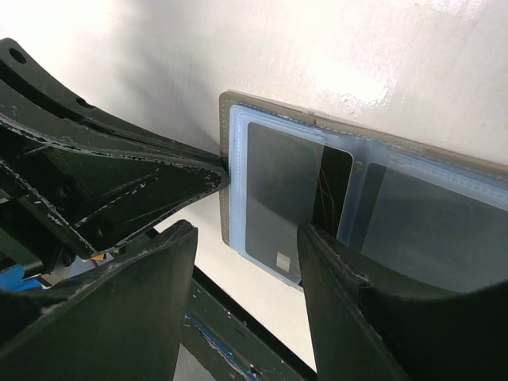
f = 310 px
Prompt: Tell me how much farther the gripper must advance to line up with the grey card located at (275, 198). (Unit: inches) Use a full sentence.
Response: The approach depth from the fingertips to the grey card located at (275, 198) is about 0.6 in.

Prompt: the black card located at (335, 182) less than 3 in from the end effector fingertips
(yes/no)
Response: Yes.

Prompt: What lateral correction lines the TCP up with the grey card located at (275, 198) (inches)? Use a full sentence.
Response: Seen from the wrist camera, the grey card located at (275, 198) is offset from the fingertips by 0.6 in to the right.

